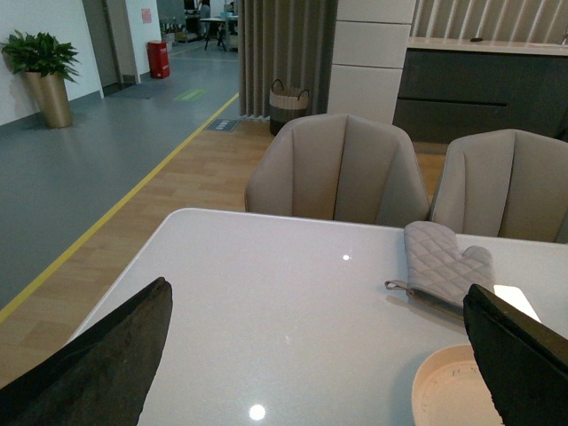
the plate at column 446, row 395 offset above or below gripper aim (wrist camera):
343 mm down
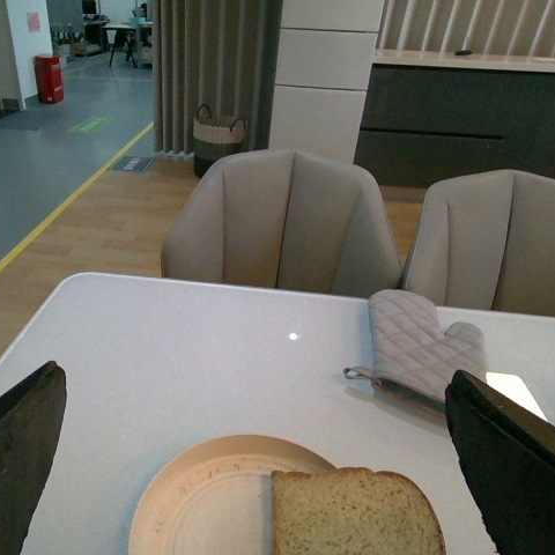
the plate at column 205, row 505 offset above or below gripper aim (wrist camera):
343 mm down
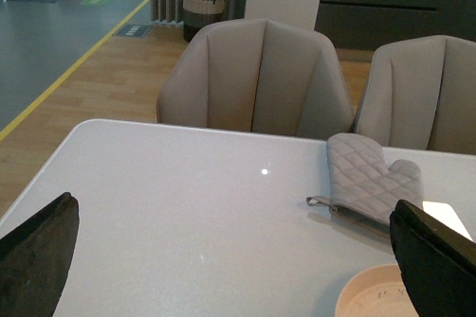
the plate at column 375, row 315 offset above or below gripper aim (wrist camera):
343 mm down
